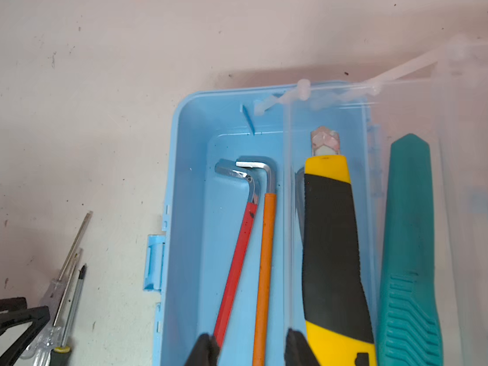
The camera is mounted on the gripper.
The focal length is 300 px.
[request] Say the teal knife located at (410,274) is blown rightward. Does it drift toward the edge or the middle of the image?
[reply] The edge
[request] Judging by the camera image, is 'the gripper is not to the right of the teal knife located at (410,274)' true or false?
[reply] True
[request] Looking at a transparency of this image from the side where it reads correctly, is the yellow-black utility knife located at (335,265) to the left or right?
[reply] Right
[request] To nest the yellow-black utility knife located at (335,265) onto the red hex key located at (232,274), which horizontal direction must the yellow-black utility knife located at (335,265) move as the camera sees it: left or right?
[reply] Left
